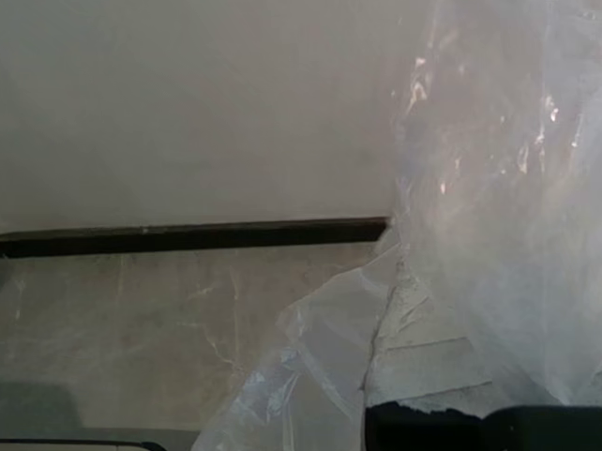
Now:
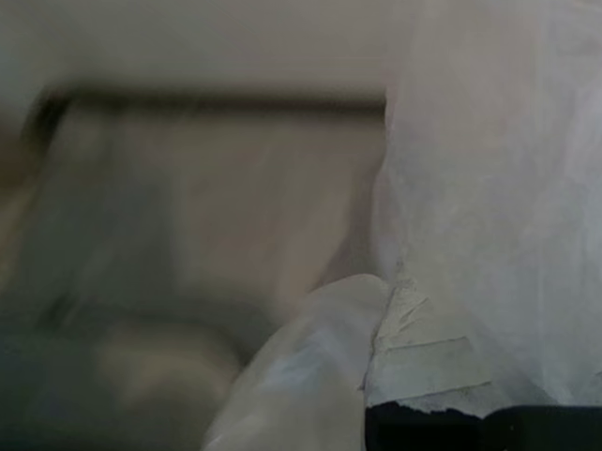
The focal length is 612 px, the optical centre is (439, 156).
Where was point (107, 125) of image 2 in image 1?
[42, 274]
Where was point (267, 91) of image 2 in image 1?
[212, 226]
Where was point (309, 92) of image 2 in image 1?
[255, 223]
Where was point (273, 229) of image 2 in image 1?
[216, 363]
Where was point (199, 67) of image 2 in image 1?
[144, 204]
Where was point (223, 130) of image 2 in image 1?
[165, 269]
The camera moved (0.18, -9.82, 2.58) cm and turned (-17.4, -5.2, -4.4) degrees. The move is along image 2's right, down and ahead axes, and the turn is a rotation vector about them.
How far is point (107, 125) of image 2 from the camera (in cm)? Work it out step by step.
Match in image 1: (42, 274)
Lens distortion: small
Corrected for the turn = (42, 274) rotated by (17.4, 5.2, 4.4) degrees = (118, 58)
Shift in y = 58 - 125 = -67 px
Pixels from centre = 58 - 156 = -98 px
Depth = (focal length * move down - pixels from centre * move ahead) / shift = (612 * (-9.82) - (-98) * 2.58) / (-67) = (-6009.84 - (-252.84)) / (-67) = -5757 / (-67) = 85.9 cm
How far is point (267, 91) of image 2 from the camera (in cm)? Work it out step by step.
Match in image 1: (212, 226)
Lens distortion: small
Corrected for the turn = (212, 226) rotated by (17.4, 5.2, 4.4) degrees = (273, 24)
Shift in y = 24 - 91 = -67 px
Pixels from centre = 24 - 156 = -132 px
Depth = (focal length * move down - pixels from centre * move ahead) / shift = (612 * (-9.82) - (-132) * 2.58) / (-67) = (-6009.84 - (-340.56)) / (-67) = -5669.28 / (-67) = 84.6 cm
